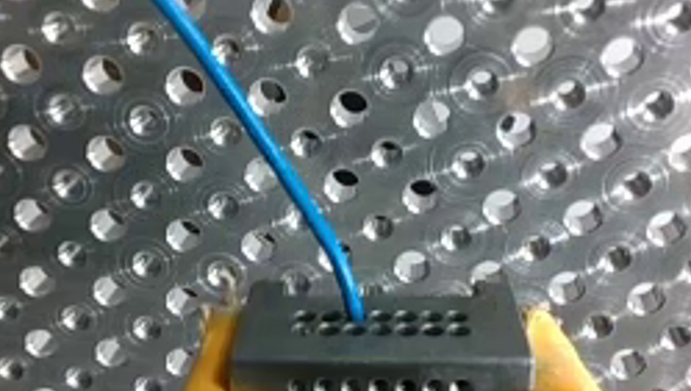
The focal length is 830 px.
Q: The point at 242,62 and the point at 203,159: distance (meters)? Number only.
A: 0.027
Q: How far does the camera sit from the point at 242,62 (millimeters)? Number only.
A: 200
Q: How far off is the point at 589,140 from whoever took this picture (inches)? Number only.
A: 7.8
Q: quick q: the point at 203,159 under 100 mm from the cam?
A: Nope
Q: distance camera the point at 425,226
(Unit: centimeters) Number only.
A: 21.1
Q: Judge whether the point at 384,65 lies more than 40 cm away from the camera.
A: Nope
